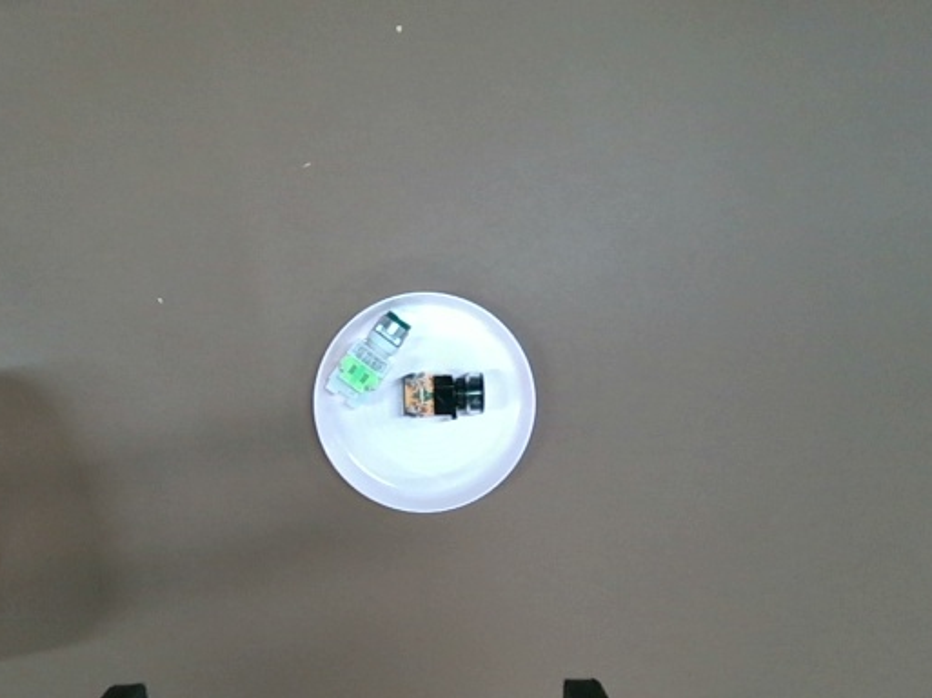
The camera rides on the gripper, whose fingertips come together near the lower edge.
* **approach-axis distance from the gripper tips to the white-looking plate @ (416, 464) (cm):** 44.3
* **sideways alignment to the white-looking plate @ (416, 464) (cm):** 2.8 to the right
